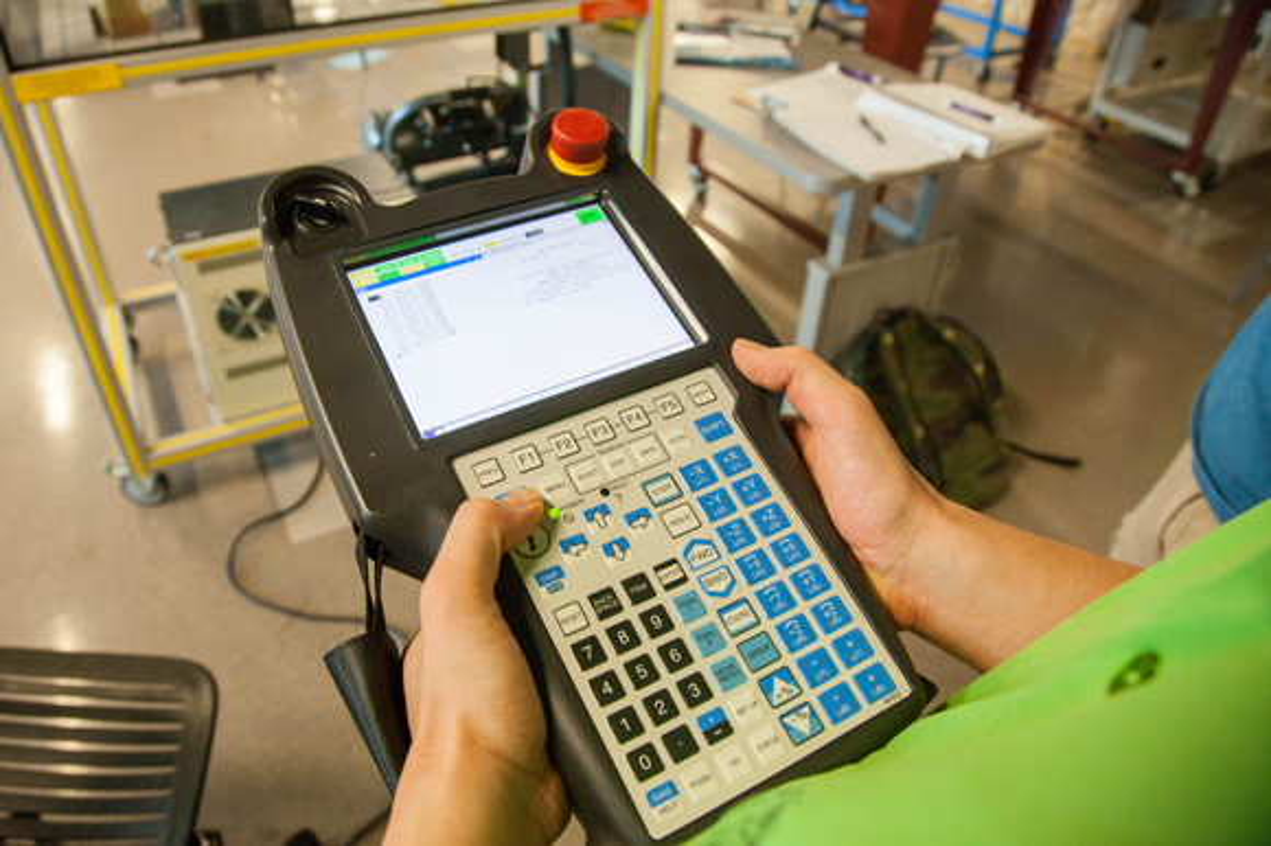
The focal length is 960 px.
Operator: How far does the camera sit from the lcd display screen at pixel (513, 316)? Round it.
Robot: 16in
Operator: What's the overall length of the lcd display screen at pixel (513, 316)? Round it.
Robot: 5in
